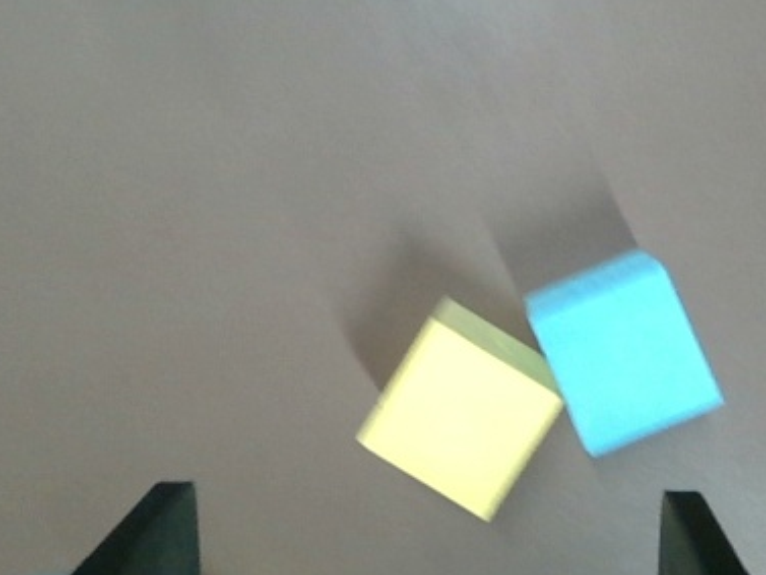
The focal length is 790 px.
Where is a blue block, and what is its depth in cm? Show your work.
Location: (610, 326)
Edge pixels: (557, 379), (689, 322)
Size in pixels = sqrt((689 - 557)**2 + (379 - 322)**2) = 144 px
Physical size ~ 5.7 cm
Distance = focal length * physical size / size in pixels = 790 * 5.7 / 144 = 31.3 cm
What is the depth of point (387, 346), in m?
0.381
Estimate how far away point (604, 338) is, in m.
0.314
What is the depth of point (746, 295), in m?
0.374
